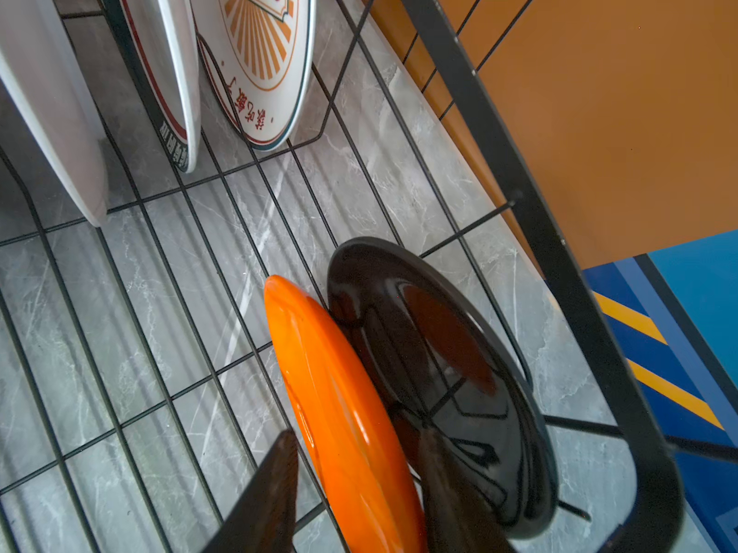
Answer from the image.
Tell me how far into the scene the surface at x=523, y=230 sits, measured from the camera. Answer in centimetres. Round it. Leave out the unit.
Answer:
13
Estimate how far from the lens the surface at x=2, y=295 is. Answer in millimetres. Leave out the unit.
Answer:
184
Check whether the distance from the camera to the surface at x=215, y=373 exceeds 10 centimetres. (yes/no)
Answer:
Yes
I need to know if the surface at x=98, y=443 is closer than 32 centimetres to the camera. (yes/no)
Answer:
Yes
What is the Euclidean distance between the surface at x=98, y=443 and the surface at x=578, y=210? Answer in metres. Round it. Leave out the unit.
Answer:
0.39
